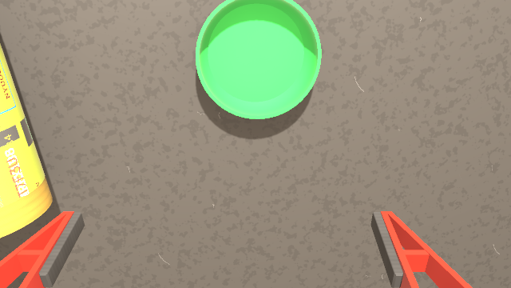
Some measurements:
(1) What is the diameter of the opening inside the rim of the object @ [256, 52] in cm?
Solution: 7
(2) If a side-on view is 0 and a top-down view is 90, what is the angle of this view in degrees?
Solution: 69
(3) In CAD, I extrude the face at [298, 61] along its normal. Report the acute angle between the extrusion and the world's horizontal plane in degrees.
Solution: 89
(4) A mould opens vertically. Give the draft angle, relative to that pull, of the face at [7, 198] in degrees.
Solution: 43
